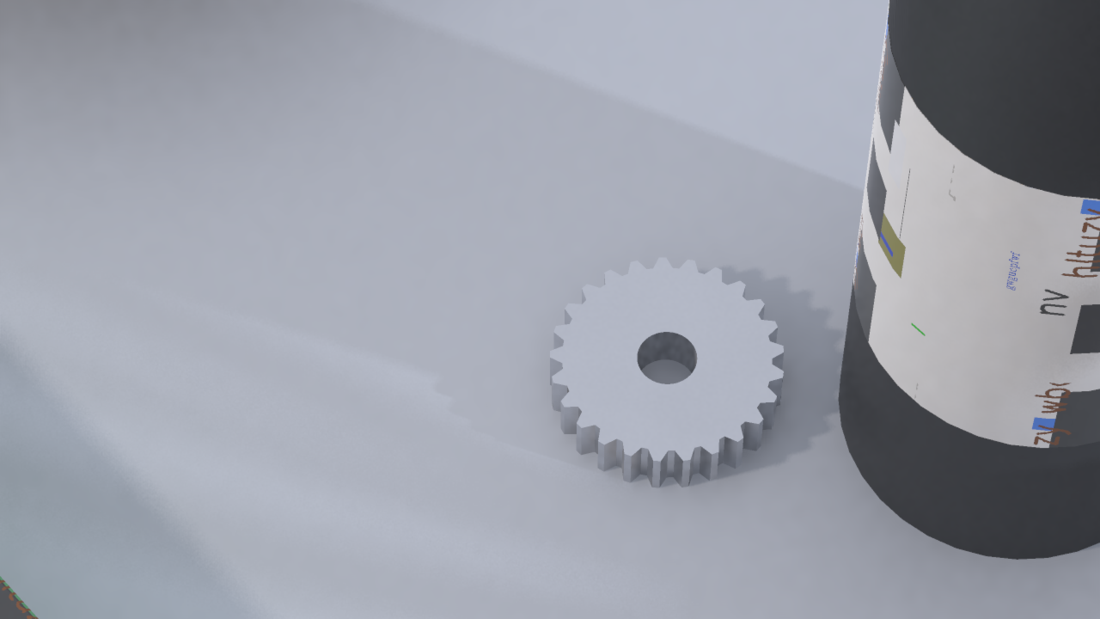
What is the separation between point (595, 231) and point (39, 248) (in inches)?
3.89

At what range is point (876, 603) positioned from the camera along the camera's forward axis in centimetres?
64.7

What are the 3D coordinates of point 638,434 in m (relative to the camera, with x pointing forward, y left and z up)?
(0.653, -0.015, -0.021)

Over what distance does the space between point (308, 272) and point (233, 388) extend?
0.086 feet

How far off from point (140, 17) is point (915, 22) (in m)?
0.205

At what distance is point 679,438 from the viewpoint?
0.652 m

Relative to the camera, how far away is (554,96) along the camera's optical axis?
2.293 ft

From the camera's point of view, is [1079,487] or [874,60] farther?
[874,60]

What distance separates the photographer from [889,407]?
0.631 m

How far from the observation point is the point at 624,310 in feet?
2.181

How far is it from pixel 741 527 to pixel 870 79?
0.095 meters

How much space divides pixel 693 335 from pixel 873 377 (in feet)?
0.139

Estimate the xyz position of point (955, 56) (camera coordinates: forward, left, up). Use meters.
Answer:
(0.540, -0.057, 0.035)

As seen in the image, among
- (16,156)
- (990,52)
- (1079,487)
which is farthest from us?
(16,156)

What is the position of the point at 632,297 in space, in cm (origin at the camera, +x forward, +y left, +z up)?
(66.6, -1.4, 0.2)

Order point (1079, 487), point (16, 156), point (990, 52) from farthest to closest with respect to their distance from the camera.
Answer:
1. point (16, 156)
2. point (1079, 487)
3. point (990, 52)

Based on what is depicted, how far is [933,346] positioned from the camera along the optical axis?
603 millimetres

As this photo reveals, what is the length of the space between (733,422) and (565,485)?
0.031m

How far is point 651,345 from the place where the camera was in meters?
0.665

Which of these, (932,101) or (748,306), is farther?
(748,306)

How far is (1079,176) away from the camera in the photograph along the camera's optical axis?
548 millimetres

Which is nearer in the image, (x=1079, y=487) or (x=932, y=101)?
(x=932, y=101)

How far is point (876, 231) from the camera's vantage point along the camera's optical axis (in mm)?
601
